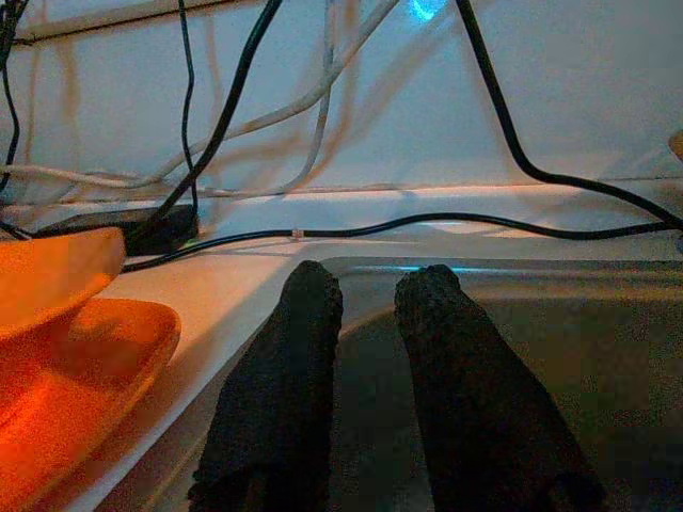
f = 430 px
The image puts pixel x=216, y=289 at a depth of 0.296 m.
The range from the camera to pixel x=152, y=137 is 0.390 m.
The camera's distance to pixel x=82, y=129 comes out to 0.415 m.
In the real scene, pixel x=82, y=129 and pixel x=152, y=137 are separated by 0.085 m, point to point.
Pixel x=672, y=152 sits 0.278 m from the camera.
Between pixel x=562, y=227 and pixel x=160, y=452, the one lying at greater depth is pixel x=562, y=227.
